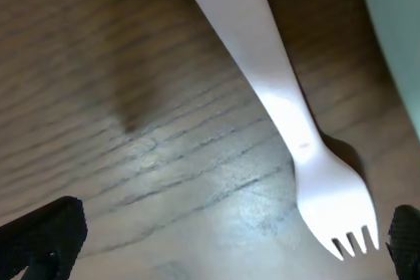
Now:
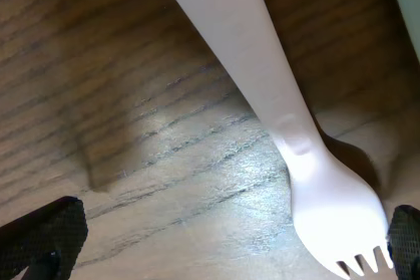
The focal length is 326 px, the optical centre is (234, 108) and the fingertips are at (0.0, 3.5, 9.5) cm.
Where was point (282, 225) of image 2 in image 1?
[287, 210]
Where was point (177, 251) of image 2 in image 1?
[197, 235]
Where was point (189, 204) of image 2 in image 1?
[211, 192]
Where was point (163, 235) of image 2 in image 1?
[186, 220]
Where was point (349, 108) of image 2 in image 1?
[341, 112]
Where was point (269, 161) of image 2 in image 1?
[277, 154]
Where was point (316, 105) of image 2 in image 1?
[315, 109]
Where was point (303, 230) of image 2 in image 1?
[306, 213]
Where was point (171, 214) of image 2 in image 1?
[195, 200]
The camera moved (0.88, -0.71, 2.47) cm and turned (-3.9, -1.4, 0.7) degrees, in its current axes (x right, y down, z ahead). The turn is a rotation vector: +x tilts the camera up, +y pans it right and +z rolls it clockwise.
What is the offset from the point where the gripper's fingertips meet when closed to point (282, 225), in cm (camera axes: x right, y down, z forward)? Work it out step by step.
Same point in image 1: (287, 210)
Lens distortion: small
With the camera's turn undone = (287, 210) rotated by (3.9, 1.4, -0.7) degrees = (295, 186)
Parallax in y = 186 − 225 = -39 px
Pixels from centre = 186 − 108 = 78 px
Depth = (focal length × move down − pixels from centre × move ahead) ÷ parallax = (326 × (-0.71) − 78 × 2.47) ÷ (-39) = (-231.46 − 192.66) ÷ (-39) = -424.12 ÷ (-39) = 10.9 cm
Right of the camera = (x − centre x) × depth ÷ focal length = (282 − 234) × 10.9 ÷ 326 = 1.6 cm
Down from the camera = (y − centre y) × depth ÷ focal length = (225 − 108) × 10.9 ÷ 326 = 3.9 cm
Offset = (right, down, depth) − fingertips = (1.6, 3.9, 10.9) − (0.0, 3.5, 9.5) = (1.6, 0.4, 1.4) cm
Would the fingertips close on that exact spot? maybe
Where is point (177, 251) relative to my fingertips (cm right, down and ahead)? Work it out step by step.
Same point in image 1: (197, 235)
Lens distortion: small
With the camera's turn undone = (197, 235) rotated by (3.9, 1.4, -0.7) degrees = (207, 210)
Parallax in y = 210 − 251 = -41 px
Pixels from centre = 210 − 108 = 102 px
Depth = (focal length × move down − pixels from centre × move ahead) ÷ parallax = (326 × (-0.71) − 102 × 2.47) ÷ (-41) = (-231.46 − 251.94) ÷ (-41) = -483.4 ÷ (-41) = 11.8 cm
Right of the camera = (x − centre x) × depth ÷ focal length = (177 − 234) × 11.8 ÷ 326 = -2.1 cm
Down from the camera = (y − centre y) × depth ÷ focal length = (251 − 108) × 11.8 ÷ 326 = 5.2 cm
Offset = (right, down, depth) − fingertips = (-2.1, 5.2, 11.8) − (0.0, 3.5, 9.5) = (-2.1, 1.7, 2.3) cm
Would the fingertips close on that exact spot? no
